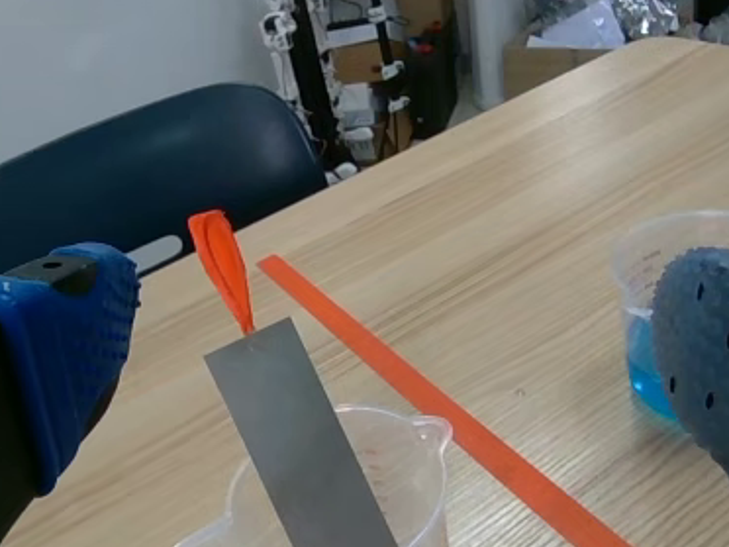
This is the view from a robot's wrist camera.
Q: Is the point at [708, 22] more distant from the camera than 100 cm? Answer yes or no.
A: yes
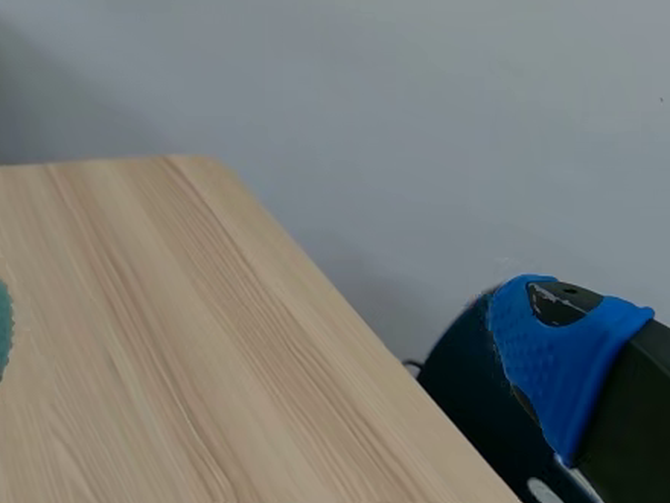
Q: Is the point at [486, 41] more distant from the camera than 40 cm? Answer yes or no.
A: yes
